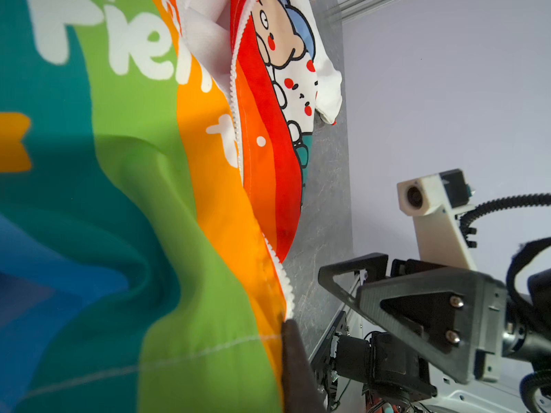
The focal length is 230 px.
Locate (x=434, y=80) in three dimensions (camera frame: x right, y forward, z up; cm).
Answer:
(41.1, 59.7, 30.6)

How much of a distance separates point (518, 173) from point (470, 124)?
14.5cm

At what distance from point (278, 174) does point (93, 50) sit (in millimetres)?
149

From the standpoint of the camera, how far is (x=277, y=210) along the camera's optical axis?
0.216 meters

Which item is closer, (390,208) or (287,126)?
(287,126)

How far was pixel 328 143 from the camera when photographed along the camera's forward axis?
47.7 centimetres

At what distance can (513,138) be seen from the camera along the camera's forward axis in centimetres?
53.5

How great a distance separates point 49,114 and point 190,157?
1.74 inches

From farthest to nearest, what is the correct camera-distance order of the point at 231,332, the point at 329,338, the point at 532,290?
the point at 329,338
the point at 532,290
the point at 231,332

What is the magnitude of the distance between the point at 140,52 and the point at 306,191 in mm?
300

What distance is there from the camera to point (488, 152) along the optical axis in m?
0.556

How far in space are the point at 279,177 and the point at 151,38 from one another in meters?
0.136

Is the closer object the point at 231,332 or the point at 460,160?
the point at 231,332

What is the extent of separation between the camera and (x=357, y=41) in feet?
2.220

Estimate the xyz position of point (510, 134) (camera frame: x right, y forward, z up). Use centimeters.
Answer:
(54.3, 53.6, 15.7)

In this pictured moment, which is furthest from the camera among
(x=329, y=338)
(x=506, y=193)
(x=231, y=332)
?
(x=506, y=193)

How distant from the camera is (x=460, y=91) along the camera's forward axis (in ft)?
1.883

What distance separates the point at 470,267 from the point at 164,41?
218 millimetres

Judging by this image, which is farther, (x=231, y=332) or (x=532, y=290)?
(x=532, y=290)

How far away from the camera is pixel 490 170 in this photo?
0.557m

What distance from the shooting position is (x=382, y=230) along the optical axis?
0.671 metres

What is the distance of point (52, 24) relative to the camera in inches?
2.62

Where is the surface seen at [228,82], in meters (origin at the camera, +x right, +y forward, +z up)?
(-0.036, 0.174, 0.088)
